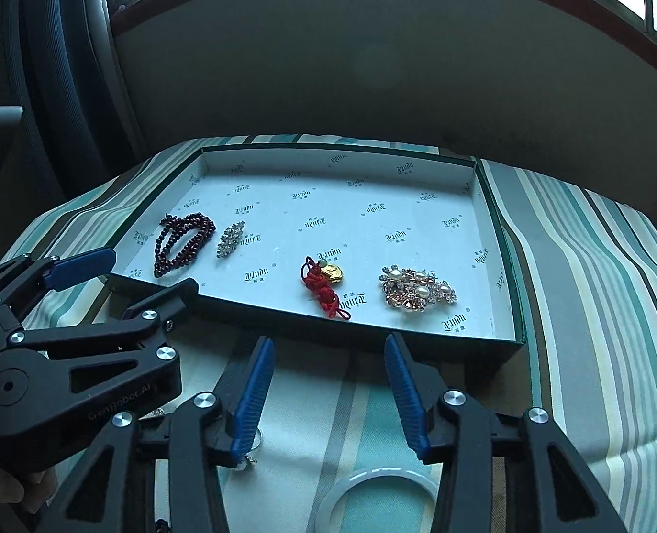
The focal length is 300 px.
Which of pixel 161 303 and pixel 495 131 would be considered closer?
pixel 161 303

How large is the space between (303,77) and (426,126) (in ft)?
1.01

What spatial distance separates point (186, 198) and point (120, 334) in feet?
0.88

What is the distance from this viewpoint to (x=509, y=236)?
25.2 centimetres

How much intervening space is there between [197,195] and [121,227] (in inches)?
4.16

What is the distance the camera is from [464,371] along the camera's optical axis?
16.4 centimetres

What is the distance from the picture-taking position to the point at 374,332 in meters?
0.16

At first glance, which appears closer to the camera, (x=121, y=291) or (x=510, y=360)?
(x=510, y=360)

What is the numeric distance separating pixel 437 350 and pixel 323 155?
243mm

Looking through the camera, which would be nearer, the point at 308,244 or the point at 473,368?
the point at 473,368

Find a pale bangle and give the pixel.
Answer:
[376, 509]

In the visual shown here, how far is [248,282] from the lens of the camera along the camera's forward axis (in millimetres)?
224

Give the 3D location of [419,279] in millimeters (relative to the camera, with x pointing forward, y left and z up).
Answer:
(204, -65, -9)

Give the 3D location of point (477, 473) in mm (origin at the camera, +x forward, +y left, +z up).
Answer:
(45, -32, -44)

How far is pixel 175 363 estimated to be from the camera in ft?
0.31

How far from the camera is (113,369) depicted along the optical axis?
7.8 cm

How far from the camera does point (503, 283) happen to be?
0.601ft

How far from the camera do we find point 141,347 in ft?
0.31
